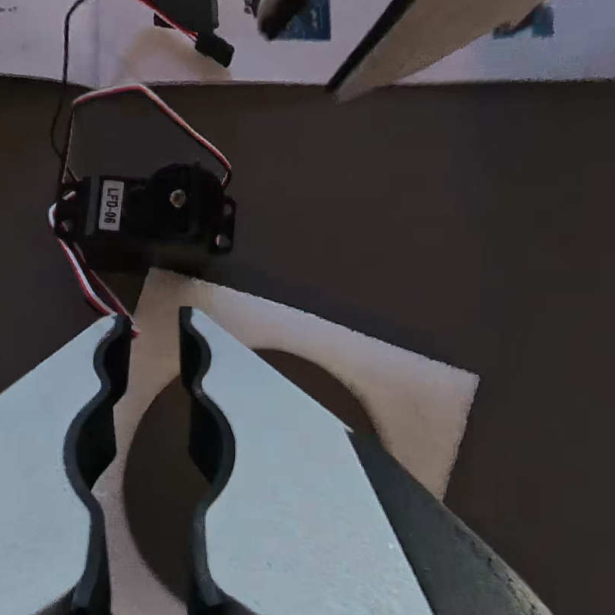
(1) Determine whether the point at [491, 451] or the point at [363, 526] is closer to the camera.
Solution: the point at [363, 526]
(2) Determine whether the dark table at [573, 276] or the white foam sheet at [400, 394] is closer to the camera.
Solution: the white foam sheet
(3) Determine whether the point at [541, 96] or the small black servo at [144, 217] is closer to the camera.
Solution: the small black servo at [144, 217]
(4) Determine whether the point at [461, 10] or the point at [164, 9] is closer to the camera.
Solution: the point at [461, 10]
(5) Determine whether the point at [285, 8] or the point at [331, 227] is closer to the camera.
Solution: the point at [285, 8]
